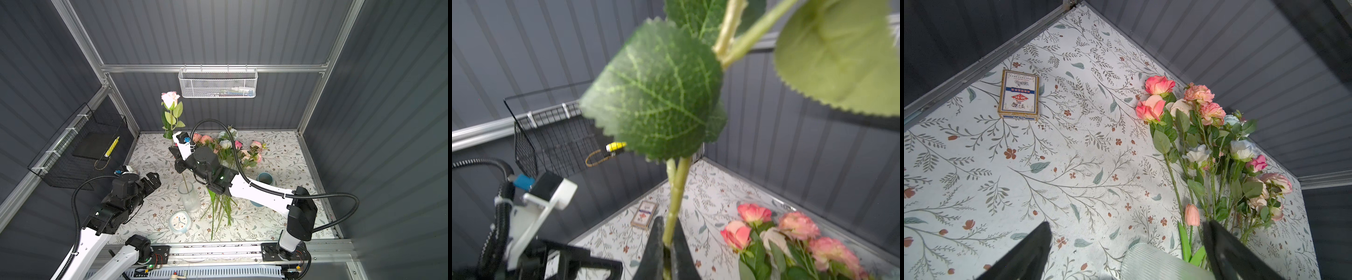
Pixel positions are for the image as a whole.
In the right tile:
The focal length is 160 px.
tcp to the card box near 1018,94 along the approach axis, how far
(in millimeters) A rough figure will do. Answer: 237 millimeters
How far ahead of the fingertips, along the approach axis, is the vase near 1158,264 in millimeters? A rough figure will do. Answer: 69 millimeters
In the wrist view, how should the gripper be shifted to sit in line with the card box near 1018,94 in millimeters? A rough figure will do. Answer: left by 200 millimeters; up by 28 millimeters
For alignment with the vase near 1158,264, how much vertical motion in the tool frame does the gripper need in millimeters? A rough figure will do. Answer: down by 170 millimeters
